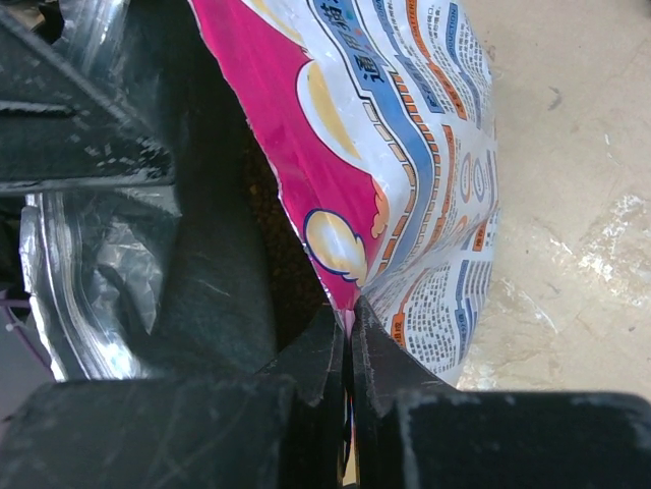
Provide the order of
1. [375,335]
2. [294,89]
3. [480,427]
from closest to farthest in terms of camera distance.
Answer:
[480,427] < [375,335] < [294,89]

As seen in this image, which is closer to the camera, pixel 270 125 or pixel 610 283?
pixel 270 125

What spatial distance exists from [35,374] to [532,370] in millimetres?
563

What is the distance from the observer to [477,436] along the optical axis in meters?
0.031

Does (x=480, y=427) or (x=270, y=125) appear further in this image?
(x=270, y=125)

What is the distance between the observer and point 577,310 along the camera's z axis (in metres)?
0.378

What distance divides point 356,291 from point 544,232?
316 millimetres

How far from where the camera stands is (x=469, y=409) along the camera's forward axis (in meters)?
0.032

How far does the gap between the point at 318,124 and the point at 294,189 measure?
2.2 centimetres

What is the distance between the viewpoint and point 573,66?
36.8 centimetres

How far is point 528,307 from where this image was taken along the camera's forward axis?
1.276ft

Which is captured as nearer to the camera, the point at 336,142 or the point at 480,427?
the point at 480,427

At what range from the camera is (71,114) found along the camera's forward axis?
13.7 cm

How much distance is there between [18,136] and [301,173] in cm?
8.1

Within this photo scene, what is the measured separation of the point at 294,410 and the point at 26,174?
0.128m

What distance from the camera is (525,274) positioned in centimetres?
38.8

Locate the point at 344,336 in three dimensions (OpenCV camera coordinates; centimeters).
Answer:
(0.5, 2.3, 10.8)

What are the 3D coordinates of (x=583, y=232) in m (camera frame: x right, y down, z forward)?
(0.227, -0.010, 0.373)

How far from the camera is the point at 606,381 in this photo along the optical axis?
374 millimetres

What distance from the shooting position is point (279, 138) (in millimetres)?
122

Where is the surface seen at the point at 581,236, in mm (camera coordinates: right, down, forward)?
(225, -7, 374)

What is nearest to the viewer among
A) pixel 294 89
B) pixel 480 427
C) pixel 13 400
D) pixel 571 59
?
pixel 480 427
